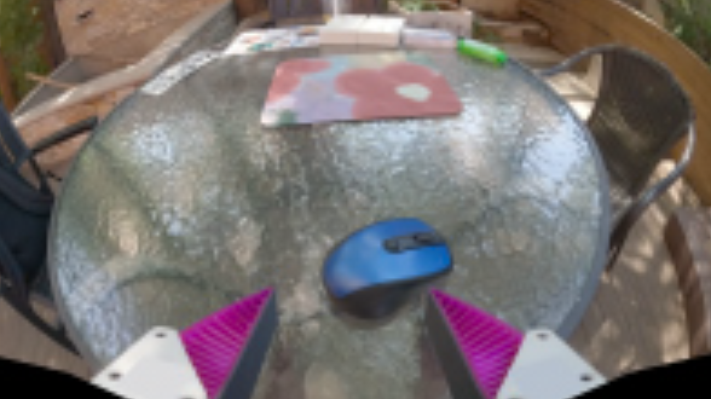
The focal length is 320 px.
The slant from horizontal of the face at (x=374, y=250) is 7 degrees.
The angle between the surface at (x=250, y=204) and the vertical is 90 degrees.
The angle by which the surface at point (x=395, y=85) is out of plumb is 89 degrees.
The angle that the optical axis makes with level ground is 47 degrees.
